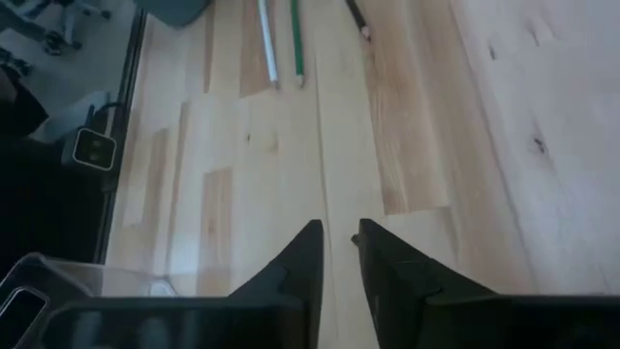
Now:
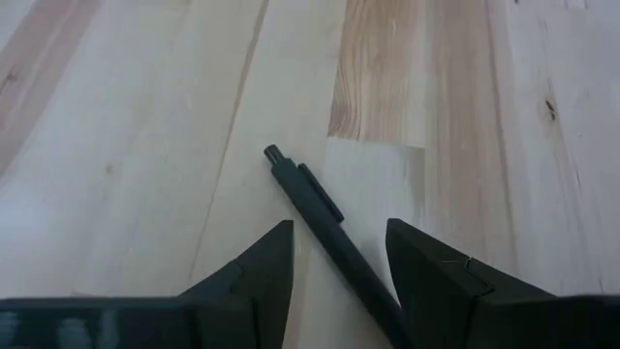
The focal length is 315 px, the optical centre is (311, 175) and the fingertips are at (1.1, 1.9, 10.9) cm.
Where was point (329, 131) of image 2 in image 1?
[385, 211]
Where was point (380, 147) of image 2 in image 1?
[420, 213]
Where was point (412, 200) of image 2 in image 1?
[450, 245]
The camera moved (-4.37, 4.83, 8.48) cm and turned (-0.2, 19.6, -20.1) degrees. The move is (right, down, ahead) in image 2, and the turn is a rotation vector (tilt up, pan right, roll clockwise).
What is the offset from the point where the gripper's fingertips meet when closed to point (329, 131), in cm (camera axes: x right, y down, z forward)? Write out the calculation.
Match in image 1: (385, 211)
Lens distortion: small
Corrected for the turn = (385, 211) rotated by (0.2, -19.6, 20.1) degrees = (262, 214)
Shift in y = 214 - 131 = 83 px
Pixels from centre = 214 - 175 = 39 px
Depth = (focal length * move down - pixels from centre * move ahead) / shift = (315 * 4.83 - 39 * 8.48) / 83 = (1521.45 - 330.72) / 83 = 1190.73 / 83 = 14.3 cm
Right of the camera = (x - centre x) * depth / focal length = (329 - 311) * 14.3 / 315 = 0.8 cm
Down from the camera = (y - centre y) * depth / focal length = (131 - 175) * 14.3 / 315 = -2.0 cm
From the fingertips = (right, down, depth) - fingertips = (0.8, -2.0, 14.3) - (1.1, 1.9, 10.9) = (-0.3, -3.9, 3.4) cm
Is that point where the fingertips would close? no
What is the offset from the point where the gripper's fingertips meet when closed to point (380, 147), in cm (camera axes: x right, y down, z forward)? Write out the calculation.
Match in image 1: (420, 213)
Lens distortion: small
Corrected for the turn = (420, 213) rotated by (0.2, -19.6, 20.1) degrees = (292, 225)
Shift in x = 292 - 380 = -88 px
Pixels from centre = 292 - 311 = -19 px
Depth = (focal length * move right - pixels from centre * move ahead) / shift = (315 * (-4.37) - (-19) * 8.48) / (-88) = (-1376.55 - (-161.12)) / (-88) = -1215.43 / (-88) = 13.8 cm
Right of the camera = (x - centre x) * depth / focal length = (380 - 311) * 13.8 / 315 = 3.0 cm
Down from the camera = (y - centre y) * depth / focal length = (147 - 175) * 13.8 / 315 = -1.2 cm
From the fingertips = (right, down, depth) - fingertips = (3.0, -1.2, 13.8) - (1.1, 1.9, 10.9) = (1.9, -3.1, 2.9) cm
Is that point where the fingertips would close? no
